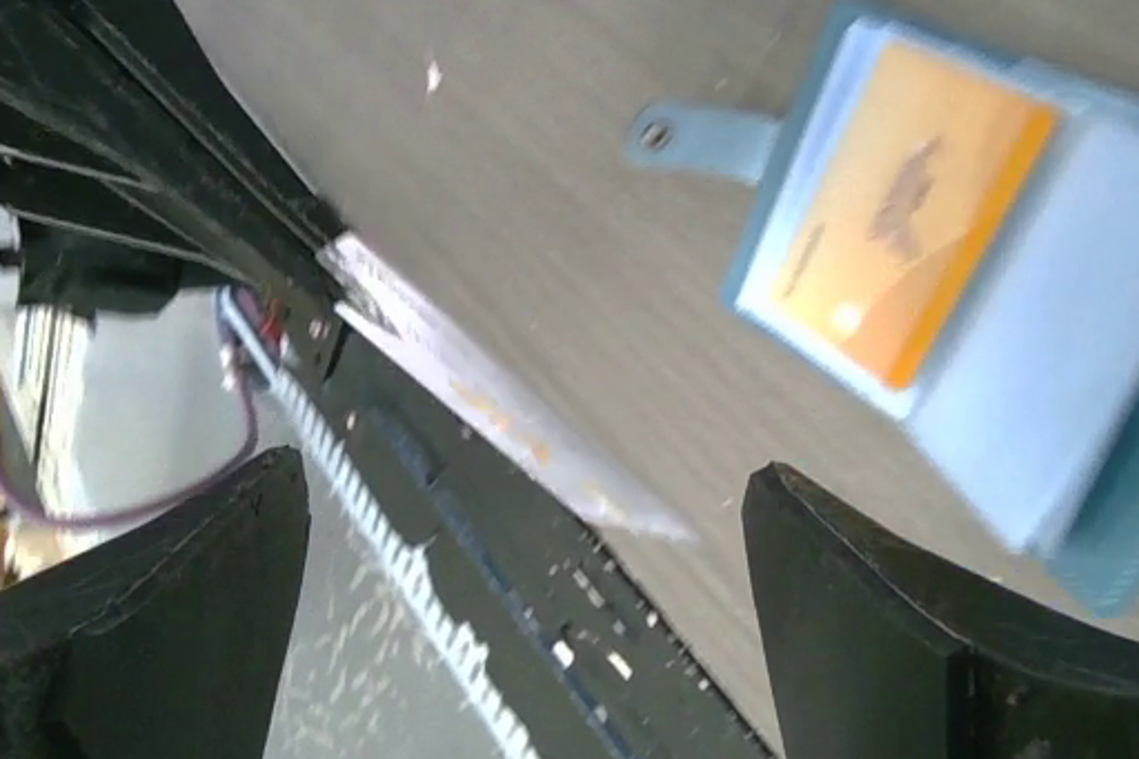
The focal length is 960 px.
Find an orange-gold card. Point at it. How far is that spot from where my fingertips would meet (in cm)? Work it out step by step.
Where the fingertips would meet: at (526, 464), depth ≈ 14.9 cm
Orange-gold card: at (937, 152), depth ≈ 26.0 cm
Forward = object depth - fingertip depth = 26.0 - 14.9 = 11.1 cm
Right of the fingertips ≈ 10.9 cm
Down from the fingertips ≈ -7.2 cm
Distance = sqrt(forward^2 + right^2 + down^2) = sqrt(11.1^2 + 10.9^2 + (-7.2)^2) = 17.1 cm
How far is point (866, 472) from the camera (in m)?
0.298
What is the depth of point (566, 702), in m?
0.414
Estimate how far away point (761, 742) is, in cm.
34.1
